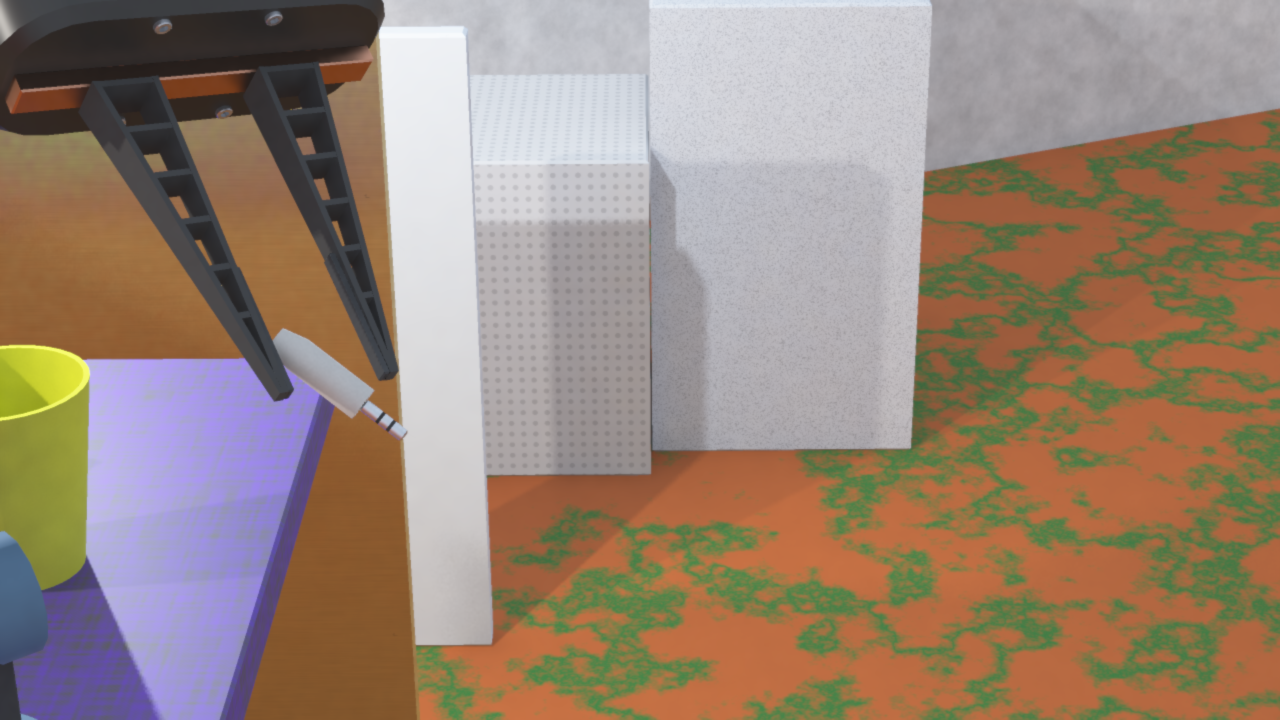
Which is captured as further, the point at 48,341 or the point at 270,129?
the point at 48,341

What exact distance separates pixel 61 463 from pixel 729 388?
2.17 metres

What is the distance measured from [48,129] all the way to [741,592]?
7.649 feet

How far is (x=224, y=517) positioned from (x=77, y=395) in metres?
0.13

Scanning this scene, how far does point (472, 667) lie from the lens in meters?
2.74

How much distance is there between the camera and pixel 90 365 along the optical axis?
1362 millimetres

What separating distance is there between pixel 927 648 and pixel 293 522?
167.9cm

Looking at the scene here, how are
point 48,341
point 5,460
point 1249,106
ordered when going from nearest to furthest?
point 5,460 → point 48,341 → point 1249,106

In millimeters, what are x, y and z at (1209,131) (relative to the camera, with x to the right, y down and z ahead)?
(1173, -471, 4555)

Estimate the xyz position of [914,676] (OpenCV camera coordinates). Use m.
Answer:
(0.337, 0.389, 2.716)

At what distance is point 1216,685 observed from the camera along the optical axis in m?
2.69

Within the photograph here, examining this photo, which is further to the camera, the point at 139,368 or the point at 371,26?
the point at 139,368

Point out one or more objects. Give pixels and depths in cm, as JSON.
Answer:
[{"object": "plug", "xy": [331, 380], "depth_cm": 58.4}]

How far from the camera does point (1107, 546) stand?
300.2 cm

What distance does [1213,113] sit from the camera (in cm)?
461.2

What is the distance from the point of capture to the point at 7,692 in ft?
2.99

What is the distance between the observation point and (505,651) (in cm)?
277.5

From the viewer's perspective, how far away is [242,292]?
586 millimetres
